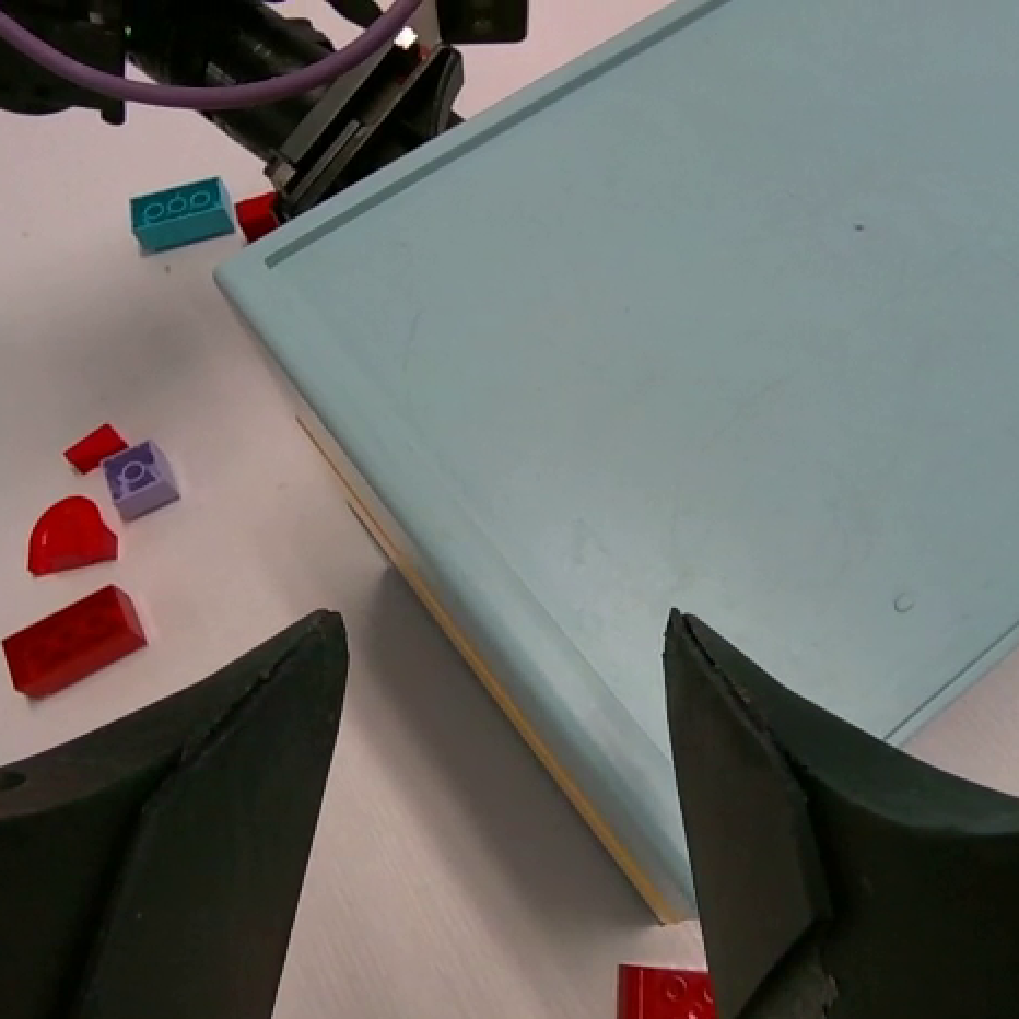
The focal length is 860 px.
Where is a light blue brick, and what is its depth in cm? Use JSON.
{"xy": [186, 213], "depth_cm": 57.5}
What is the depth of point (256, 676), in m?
0.110
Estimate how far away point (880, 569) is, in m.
0.208
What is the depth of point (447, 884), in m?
0.403
